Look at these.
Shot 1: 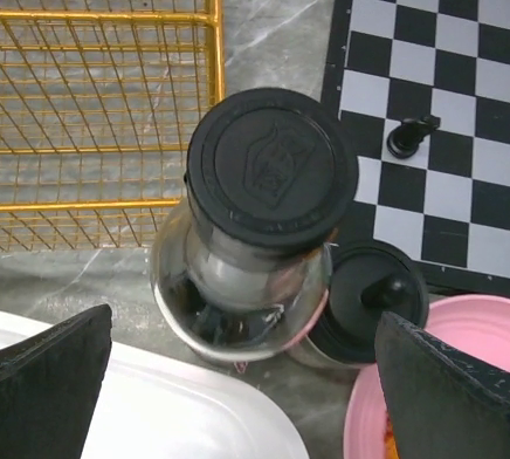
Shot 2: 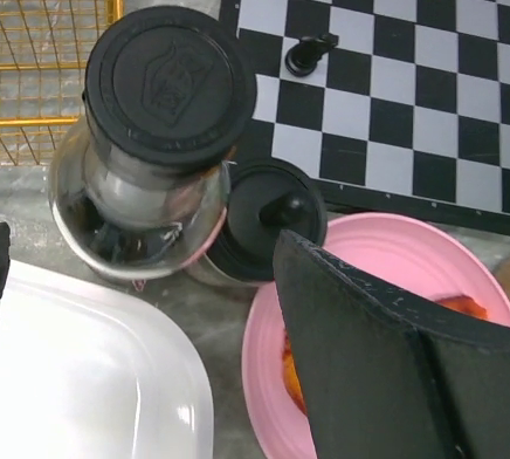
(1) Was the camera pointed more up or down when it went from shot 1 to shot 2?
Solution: down
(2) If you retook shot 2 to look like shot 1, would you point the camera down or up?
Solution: up
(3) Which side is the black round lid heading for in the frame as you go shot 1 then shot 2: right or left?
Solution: left
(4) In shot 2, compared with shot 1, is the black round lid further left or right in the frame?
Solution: left
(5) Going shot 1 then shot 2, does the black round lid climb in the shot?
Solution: yes
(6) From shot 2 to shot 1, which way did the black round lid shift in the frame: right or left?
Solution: right
